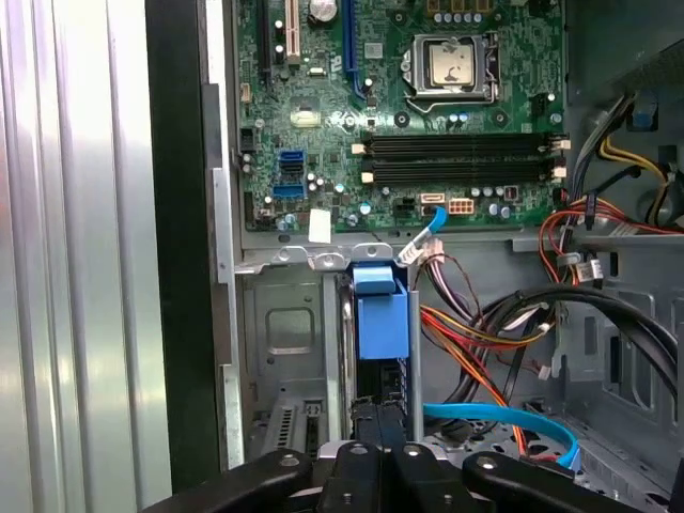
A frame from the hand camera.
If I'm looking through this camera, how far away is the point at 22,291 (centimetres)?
32.2

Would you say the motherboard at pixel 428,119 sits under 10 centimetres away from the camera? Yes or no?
no

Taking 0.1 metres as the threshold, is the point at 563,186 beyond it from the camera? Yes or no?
yes

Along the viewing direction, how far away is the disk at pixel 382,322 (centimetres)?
17.8

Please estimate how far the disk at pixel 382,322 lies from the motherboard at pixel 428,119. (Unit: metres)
0.196

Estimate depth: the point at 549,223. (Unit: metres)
0.315

